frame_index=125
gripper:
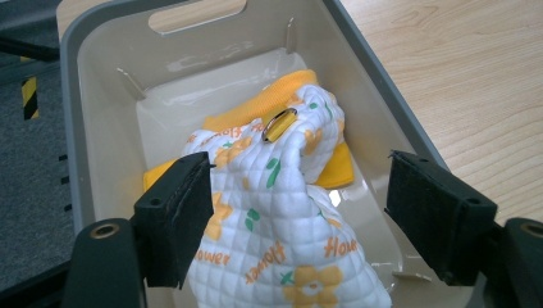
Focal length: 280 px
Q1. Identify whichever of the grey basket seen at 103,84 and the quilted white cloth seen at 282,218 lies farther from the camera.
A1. The grey basket

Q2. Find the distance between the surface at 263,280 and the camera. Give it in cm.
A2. About 13.6 centimeters

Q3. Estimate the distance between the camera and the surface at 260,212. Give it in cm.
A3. About 14.1 centimeters

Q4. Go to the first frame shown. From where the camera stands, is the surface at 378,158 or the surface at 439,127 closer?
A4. The surface at 378,158

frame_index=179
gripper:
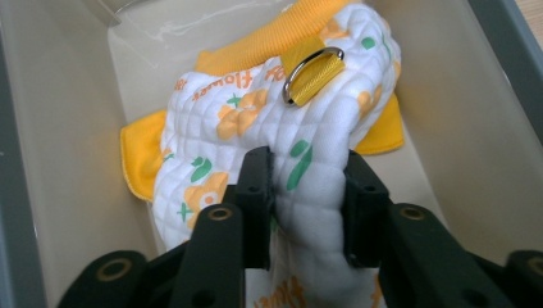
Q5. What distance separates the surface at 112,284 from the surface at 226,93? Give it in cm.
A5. About 9.3 centimeters

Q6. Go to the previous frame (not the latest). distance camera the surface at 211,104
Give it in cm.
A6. About 27.0 centimeters

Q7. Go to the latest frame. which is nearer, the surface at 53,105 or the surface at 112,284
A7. The surface at 112,284

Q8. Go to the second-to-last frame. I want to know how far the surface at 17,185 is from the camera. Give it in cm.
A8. About 88.6 centimeters

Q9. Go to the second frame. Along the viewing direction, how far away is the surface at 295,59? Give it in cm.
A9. About 9.8 centimeters

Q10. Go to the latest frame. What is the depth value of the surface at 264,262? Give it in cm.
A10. About 8.0 centimeters

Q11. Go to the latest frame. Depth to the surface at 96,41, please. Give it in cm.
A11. About 18.3 centimeters

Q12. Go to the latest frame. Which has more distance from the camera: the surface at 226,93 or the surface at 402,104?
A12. The surface at 402,104

